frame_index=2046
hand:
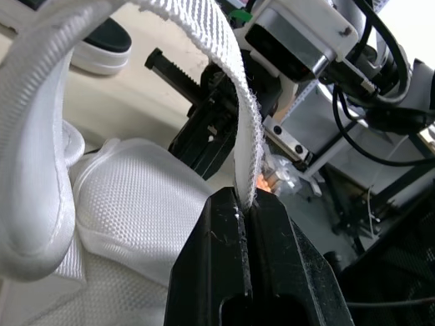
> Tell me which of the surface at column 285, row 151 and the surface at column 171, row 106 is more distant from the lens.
the surface at column 171, row 106
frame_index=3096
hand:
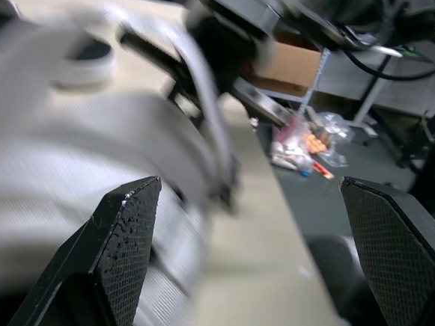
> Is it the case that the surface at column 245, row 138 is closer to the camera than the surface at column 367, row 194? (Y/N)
N
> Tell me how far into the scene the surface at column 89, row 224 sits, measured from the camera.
6.7 cm
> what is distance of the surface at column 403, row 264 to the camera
6.7 cm
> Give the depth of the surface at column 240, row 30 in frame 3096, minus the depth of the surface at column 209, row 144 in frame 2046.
-3.6 cm
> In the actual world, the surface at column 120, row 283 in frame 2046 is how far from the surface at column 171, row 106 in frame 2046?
25.2 cm
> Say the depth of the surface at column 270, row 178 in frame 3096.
25.6 cm
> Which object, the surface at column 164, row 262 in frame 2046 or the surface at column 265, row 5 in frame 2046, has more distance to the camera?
the surface at column 265, row 5 in frame 2046
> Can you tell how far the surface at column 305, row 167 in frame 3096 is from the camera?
143.3 cm
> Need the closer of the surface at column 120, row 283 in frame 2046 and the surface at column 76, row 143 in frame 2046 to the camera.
the surface at column 120, row 283 in frame 2046
